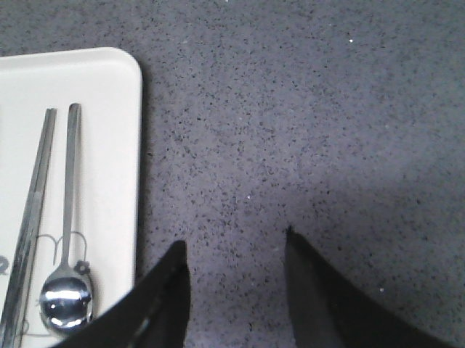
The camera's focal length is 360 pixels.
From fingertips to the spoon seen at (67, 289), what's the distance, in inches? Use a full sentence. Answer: The gap between the jaw tips and the spoon seen at (67, 289) is about 7.0 inches.
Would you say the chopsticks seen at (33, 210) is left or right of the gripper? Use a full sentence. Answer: Relative to the gripper, the chopsticks seen at (33, 210) is on the left.
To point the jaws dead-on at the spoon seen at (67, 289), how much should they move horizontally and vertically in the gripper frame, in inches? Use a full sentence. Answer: In the tool frame, pointing the fingers straight at the spoon seen at (67, 289) calls for a shift of 4.5 inches to the left and 3.6 inches down.
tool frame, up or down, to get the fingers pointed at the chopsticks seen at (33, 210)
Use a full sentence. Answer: For pointing at the chopsticks seen at (33, 210), the required vertical shift in gripper coordinates is down.
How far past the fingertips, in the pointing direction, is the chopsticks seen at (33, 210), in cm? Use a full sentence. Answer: In the pointing direction, the distance still to close between the jaws and the chopsticks seen at (33, 210) is 14.6 centimeters.
